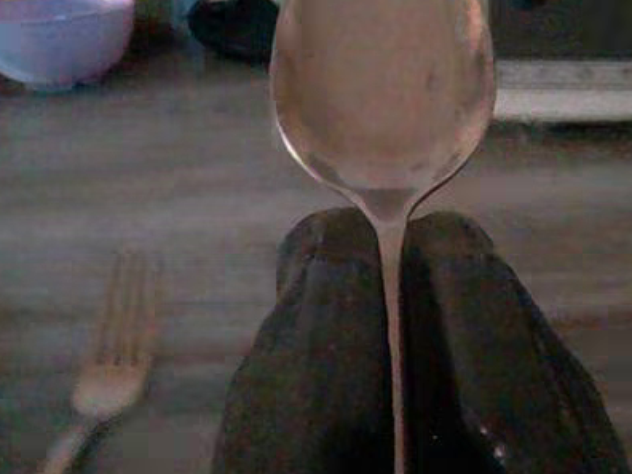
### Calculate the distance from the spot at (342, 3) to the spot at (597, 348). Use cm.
16.2cm

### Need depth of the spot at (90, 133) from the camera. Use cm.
44.0cm

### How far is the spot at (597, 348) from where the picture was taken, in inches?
8.7in

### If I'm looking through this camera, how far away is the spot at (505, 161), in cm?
35.8cm

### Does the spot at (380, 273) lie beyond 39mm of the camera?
yes

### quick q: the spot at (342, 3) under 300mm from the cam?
yes

